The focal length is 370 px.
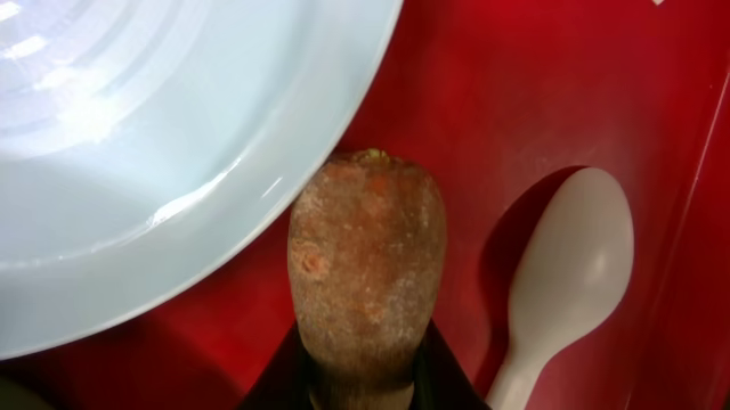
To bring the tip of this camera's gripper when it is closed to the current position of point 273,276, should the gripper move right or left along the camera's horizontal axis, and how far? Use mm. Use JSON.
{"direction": "left", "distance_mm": 22}

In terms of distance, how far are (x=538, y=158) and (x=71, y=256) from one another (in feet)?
0.364

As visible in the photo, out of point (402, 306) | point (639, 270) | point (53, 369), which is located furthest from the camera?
point (639, 270)

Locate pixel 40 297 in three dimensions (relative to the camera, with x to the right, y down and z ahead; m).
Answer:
(-0.064, 0.018, 0.072)

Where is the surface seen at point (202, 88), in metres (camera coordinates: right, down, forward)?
(-0.034, -0.025, 0.078)

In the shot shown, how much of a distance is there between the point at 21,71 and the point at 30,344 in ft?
0.177

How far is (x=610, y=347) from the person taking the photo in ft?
0.372

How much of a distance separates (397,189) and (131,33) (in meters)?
0.063

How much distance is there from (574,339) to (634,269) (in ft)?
0.099

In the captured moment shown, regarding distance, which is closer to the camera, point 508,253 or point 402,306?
point 402,306

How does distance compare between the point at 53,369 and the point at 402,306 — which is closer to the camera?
the point at 402,306

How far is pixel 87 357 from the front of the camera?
0.090 meters

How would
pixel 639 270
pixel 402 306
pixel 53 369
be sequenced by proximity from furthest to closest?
pixel 639 270, pixel 53 369, pixel 402 306

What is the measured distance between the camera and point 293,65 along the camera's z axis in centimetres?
7.5

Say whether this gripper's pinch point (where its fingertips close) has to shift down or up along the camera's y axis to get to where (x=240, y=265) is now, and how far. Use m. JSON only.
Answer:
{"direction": "up", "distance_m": 0.019}

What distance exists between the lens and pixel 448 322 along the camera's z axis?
0.336ft

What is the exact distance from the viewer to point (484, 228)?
0.323 feet

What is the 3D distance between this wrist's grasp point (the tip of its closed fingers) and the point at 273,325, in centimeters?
2.3

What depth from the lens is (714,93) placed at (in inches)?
3.98

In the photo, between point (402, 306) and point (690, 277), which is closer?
point (402, 306)

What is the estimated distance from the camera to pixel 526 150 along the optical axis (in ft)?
0.318

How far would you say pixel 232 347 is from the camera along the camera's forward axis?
0.095m

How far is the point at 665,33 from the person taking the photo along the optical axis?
0.317 ft

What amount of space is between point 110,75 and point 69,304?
0.047m

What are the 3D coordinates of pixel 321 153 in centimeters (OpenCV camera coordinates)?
(-0.8, -1.0, 6.9)

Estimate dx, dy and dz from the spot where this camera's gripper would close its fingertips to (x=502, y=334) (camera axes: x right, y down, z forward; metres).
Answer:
(0.040, 0.003, 0.010)

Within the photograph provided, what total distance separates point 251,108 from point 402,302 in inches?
1.97
